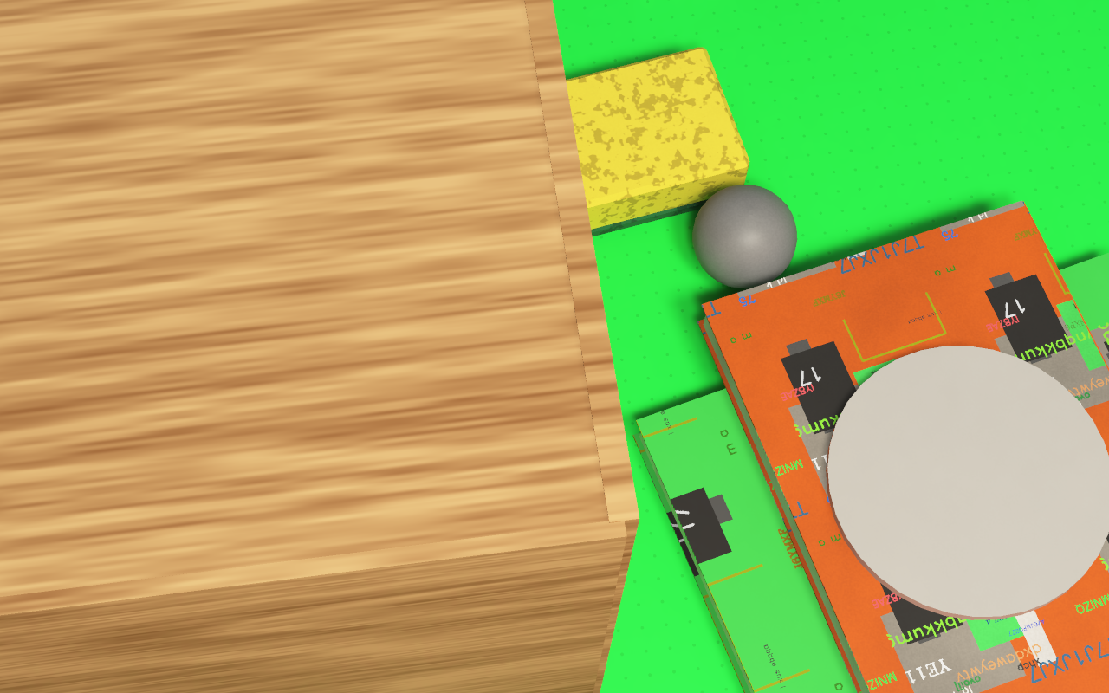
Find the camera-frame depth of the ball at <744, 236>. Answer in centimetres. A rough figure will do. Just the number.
78

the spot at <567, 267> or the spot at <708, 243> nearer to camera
spot at <567, 267>

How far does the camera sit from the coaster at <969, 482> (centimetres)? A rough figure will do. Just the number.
75

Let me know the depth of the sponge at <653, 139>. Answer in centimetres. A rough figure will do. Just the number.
81

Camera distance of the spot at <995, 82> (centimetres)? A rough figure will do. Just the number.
86

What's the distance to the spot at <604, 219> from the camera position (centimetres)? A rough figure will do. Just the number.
81

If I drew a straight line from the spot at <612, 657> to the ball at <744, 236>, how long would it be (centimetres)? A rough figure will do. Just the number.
16

